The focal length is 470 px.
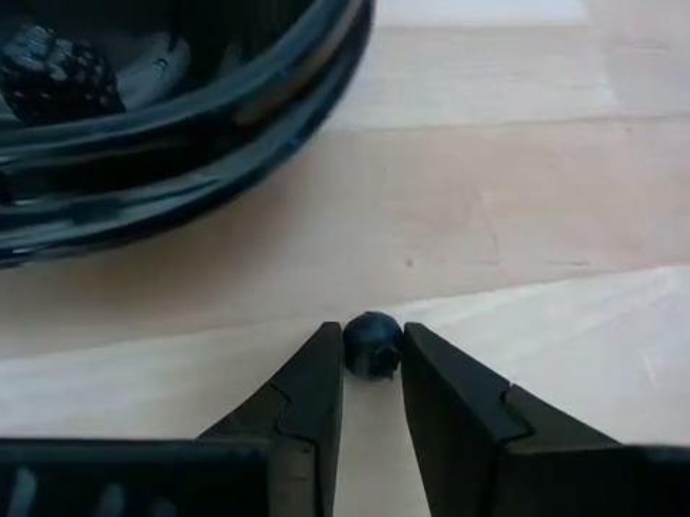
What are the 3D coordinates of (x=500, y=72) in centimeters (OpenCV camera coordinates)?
(4.5, -5.4, 13.8)

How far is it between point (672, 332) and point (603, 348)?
0.023 m

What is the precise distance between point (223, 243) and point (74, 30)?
6.5cm

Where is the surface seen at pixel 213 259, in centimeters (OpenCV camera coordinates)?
(-3.0, 0.0, 10.5)

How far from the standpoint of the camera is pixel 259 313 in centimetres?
10.5

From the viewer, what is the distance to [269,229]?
0.361 feet

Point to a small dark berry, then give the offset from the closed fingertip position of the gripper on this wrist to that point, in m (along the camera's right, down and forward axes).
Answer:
(371, 345), offset (0.002, -0.002, -0.009)

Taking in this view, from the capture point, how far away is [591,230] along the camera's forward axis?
0.133 meters

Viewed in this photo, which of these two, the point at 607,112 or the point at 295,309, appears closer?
the point at 295,309

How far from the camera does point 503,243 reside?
0.125m

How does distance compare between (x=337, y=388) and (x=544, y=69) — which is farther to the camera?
(x=544, y=69)

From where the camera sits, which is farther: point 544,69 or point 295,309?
point 544,69

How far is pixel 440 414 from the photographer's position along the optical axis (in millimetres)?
72

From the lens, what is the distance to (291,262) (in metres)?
0.109

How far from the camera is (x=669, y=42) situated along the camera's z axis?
157mm

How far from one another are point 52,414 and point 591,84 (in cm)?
16.7

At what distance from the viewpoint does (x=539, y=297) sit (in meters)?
0.124
